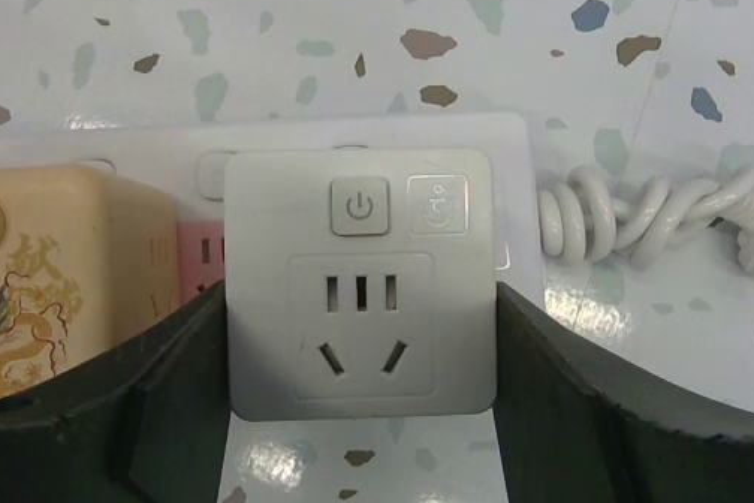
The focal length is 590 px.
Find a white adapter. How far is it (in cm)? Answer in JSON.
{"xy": [361, 276], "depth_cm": 12.7}
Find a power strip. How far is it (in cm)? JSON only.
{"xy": [178, 160], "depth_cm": 20.3}
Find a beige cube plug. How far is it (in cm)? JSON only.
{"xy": [18, 273], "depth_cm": 12.7}
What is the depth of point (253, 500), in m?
0.213
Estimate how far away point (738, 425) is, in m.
0.062
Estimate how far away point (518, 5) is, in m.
0.228
